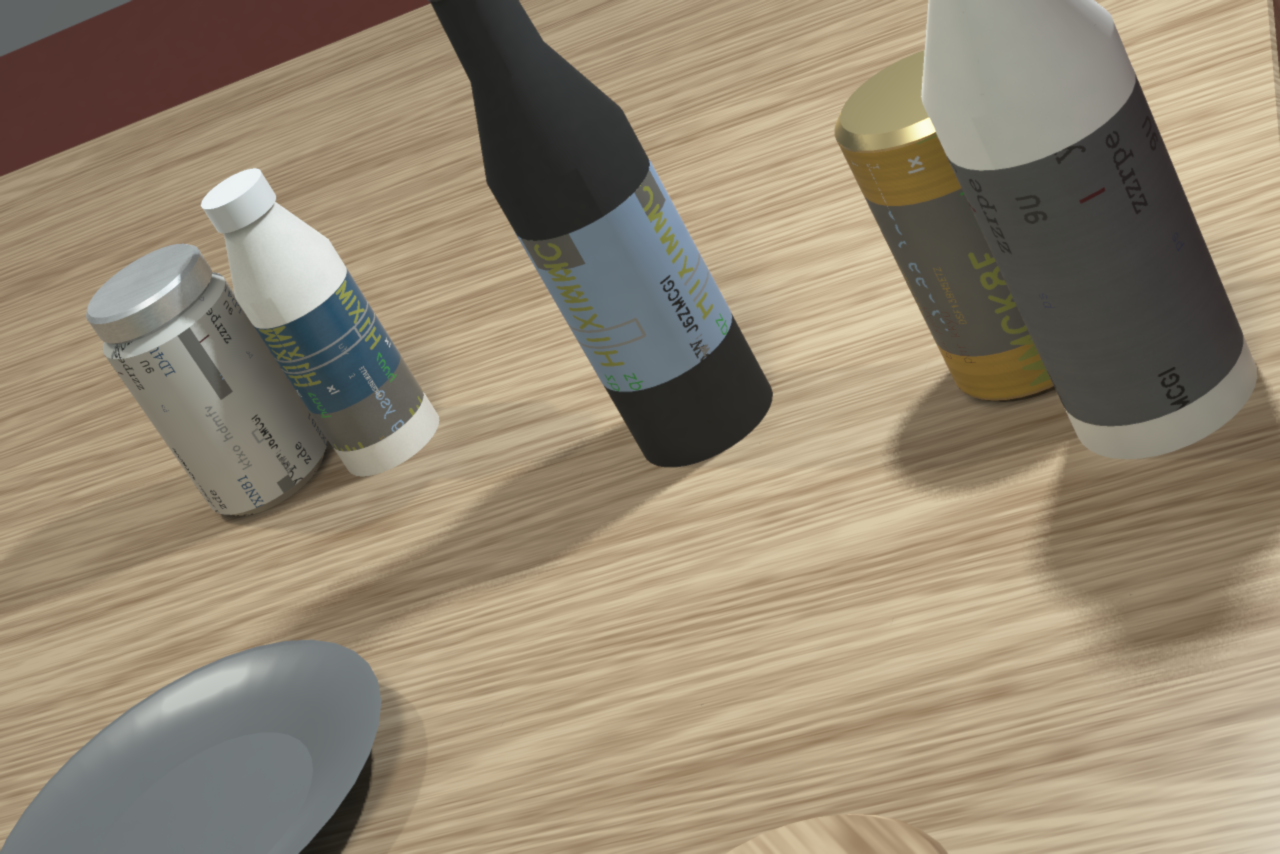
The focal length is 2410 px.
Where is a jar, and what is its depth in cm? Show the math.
Position in the image: (207, 380)
Endpoints: (129, 264), (285, 499)
Apparent size = √((285 - 129)² + (499 - 264)²) = 282 px
Real size ≈ 12.9 cm
Distance from the camera = focal length × real size / apparent size = 2410 × 12.9 / 282 = 110.2 cm
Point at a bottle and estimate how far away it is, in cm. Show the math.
Position in the image: (320, 328)
Endpoints: (226, 180), (404, 461)
Apparent size = √((404 - 226)² + (461 - 180)²) = 333 px
Real size ≈ 15.0 cm
Distance from the camera = focal length × real size / apparent size = 2410 × 15.0 / 333 = 108.6 cm
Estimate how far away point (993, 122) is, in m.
0.770
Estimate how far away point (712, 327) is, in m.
0.955
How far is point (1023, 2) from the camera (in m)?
0.762
